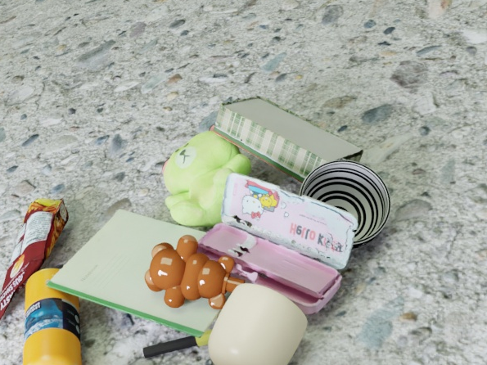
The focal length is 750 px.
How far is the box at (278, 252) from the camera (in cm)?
96.9
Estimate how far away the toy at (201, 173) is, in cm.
114.6
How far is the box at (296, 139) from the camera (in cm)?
111.1
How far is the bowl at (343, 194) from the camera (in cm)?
100.6
